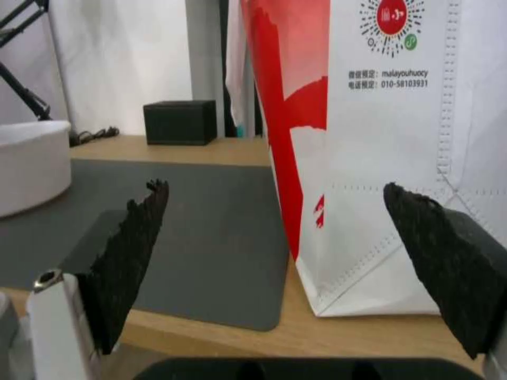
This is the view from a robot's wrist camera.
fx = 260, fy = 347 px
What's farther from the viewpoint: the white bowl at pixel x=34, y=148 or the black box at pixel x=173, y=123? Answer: The black box.
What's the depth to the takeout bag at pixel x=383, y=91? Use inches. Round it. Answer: 8 in.
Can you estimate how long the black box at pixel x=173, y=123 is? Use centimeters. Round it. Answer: 22 cm.
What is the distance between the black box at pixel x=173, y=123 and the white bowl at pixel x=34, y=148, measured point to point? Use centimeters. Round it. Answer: 40 cm.
